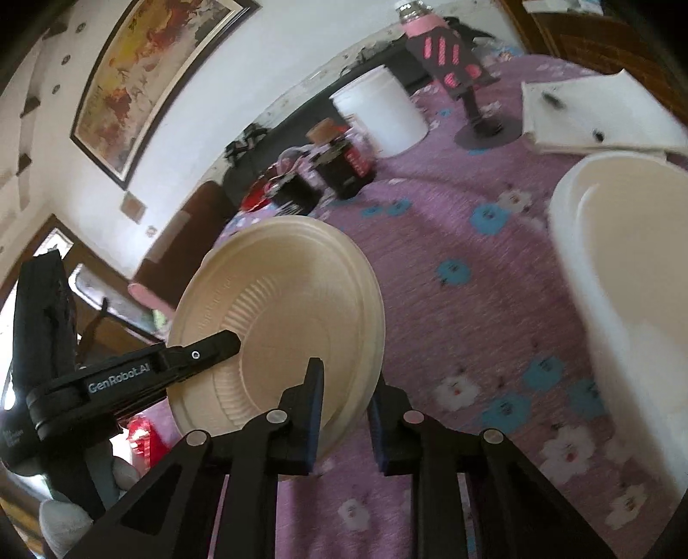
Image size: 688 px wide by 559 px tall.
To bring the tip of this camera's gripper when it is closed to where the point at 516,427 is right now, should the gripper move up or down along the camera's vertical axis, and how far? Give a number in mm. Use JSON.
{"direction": "down", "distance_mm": 20}

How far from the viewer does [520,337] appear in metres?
0.106

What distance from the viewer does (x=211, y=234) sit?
154.9 centimetres

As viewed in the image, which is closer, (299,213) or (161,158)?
(299,213)

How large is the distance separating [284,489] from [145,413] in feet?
1.354

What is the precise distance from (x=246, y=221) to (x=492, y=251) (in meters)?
0.528

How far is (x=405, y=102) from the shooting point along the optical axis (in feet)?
0.802

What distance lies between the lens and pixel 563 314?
94 millimetres

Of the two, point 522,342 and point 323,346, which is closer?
point 522,342

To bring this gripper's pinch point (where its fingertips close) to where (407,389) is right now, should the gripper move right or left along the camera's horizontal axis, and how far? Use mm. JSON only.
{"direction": "right", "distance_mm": 35}

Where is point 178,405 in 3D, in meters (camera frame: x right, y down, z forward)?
(-0.100, 0.068, 0.133)

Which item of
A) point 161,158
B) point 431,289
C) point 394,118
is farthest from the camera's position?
point 161,158

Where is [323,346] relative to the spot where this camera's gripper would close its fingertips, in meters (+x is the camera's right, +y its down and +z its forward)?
(-0.011, -0.008, 0.022)

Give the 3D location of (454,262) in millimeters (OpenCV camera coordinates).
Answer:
(73, -22, 155)

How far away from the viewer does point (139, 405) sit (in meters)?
0.085

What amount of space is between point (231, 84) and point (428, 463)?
187.3cm

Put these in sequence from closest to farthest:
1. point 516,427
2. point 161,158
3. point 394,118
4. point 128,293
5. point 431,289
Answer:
point 516,427 → point 431,289 → point 394,118 → point 161,158 → point 128,293

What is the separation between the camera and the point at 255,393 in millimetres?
158

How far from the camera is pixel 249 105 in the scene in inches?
50.12

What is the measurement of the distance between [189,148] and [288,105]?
32.06 inches

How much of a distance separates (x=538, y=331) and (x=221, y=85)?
1.893 m

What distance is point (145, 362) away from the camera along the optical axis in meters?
0.089

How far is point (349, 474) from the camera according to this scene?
0.120 metres

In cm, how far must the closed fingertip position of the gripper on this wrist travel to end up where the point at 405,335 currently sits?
4.6

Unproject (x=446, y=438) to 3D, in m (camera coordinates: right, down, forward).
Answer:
(0.032, 0.042, 0.066)

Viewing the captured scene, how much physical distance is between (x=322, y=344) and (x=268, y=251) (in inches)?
2.70

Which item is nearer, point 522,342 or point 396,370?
point 522,342
